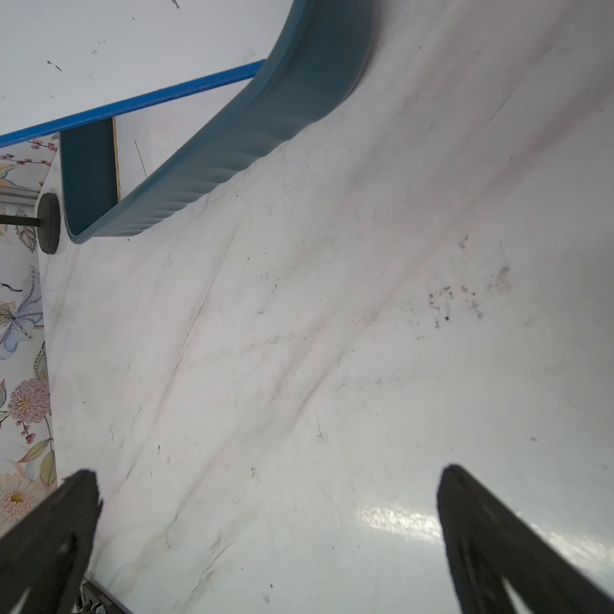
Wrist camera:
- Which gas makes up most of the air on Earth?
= Nitrogen makes up most of the air on Earth.
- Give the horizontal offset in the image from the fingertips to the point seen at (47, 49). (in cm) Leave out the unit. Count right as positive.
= -12.6
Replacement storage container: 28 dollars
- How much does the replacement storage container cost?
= The replacement storage container costs 28 dollars.
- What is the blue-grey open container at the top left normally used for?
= Holding or storing things
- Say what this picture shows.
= It shows a mostly bare, marble-look surface with a blue-grey container at the top left, a floral pattern along the left edge and your dark gripper fingers at the bottom.
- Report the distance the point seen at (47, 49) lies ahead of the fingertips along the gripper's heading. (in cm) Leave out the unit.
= 17.4
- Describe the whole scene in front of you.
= A pale, marble-patterned surface with some dark specks and scuffs fills most of the view. A blue-grey container with rounded corners sits at the top left with a white, blue-edged panel by it, and a floral pattern runs along the left edge. Two dark gripper fingers show at the bottom.
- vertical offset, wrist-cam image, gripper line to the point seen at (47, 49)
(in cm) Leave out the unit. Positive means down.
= -11.9
